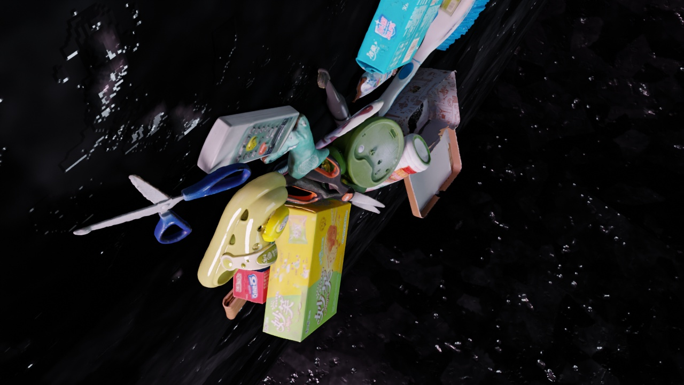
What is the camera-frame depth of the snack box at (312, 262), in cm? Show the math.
Edges: (315, 202), (296, 341)
True span parallel to the image plane ≈ 23.2 cm
Span in pixels = √((315 − 296)² + (341 − 202)²) = 140 px
Focal length ≈ 490 px
Depth = focal length × true span / span in pixels = 490 × 23.2 / 140 = 81.2 cm
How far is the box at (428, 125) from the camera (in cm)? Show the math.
Edges: (417, 71), (431, 208)
True span parallel to the image plane ≈ 27.7 cm
Span in pixels = √((431 − 417)² + (208 − 71)²) = 138 px
Depth = focal length × true span / span in pixels = 490 × 27.7 / 138 = 98.4 cm
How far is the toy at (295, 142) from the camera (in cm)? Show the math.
Edges: (305, 116), (264, 163)
True span parallel to the image plane ≈ 7.6 cm
Span in pixels = √((305 − 264)² + (163 − 116)²) = 62 px
Depth = focal length × true span / span in pixels = 490 × 7.6 / 62 = 60.1 cm
